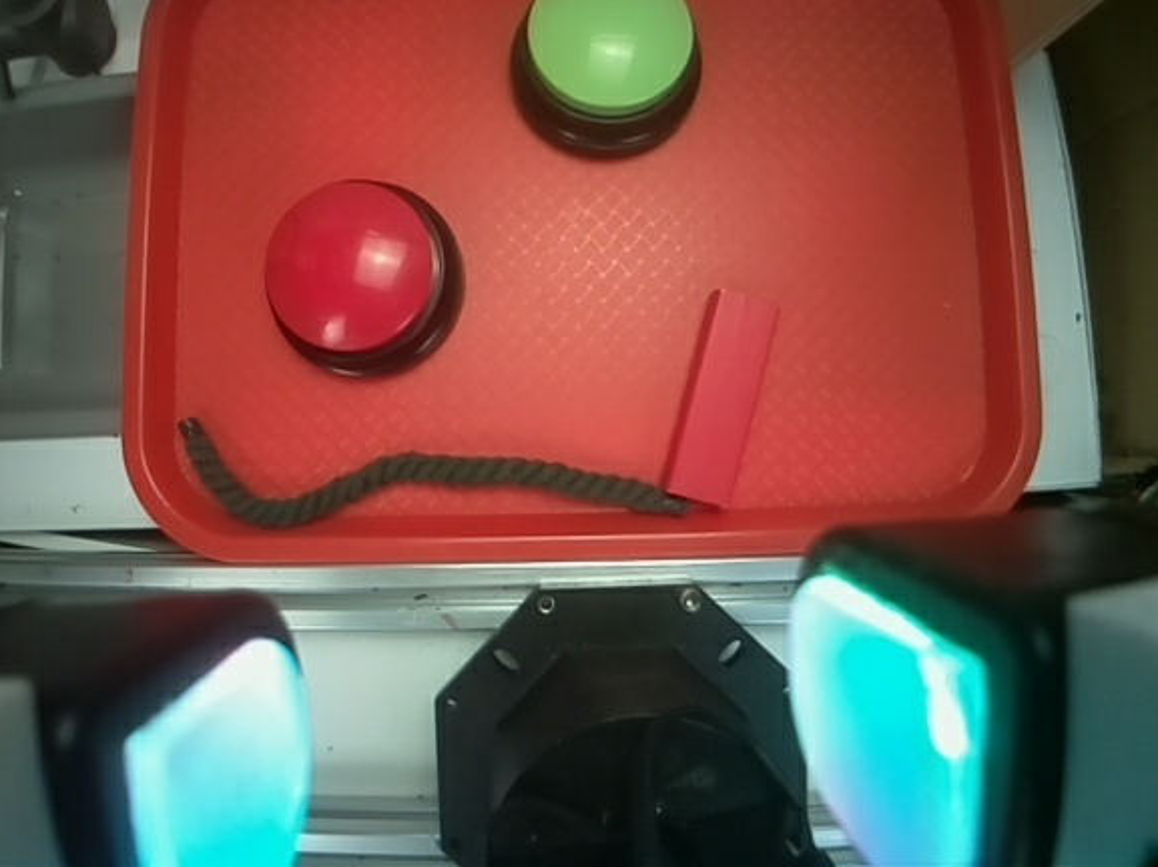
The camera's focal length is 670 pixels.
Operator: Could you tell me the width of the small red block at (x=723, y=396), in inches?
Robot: Approximately 1.2 in.
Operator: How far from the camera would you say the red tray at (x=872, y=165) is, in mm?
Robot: I'd estimate 311 mm.
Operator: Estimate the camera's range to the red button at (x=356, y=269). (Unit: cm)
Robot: Its depth is about 26.8 cm.
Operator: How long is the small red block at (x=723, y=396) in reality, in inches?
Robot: around 3.7 in
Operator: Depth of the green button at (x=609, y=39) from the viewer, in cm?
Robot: It's roughly 27.9 cm from the lens.
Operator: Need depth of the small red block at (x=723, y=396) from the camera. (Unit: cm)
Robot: Looks like 29.2 cm.
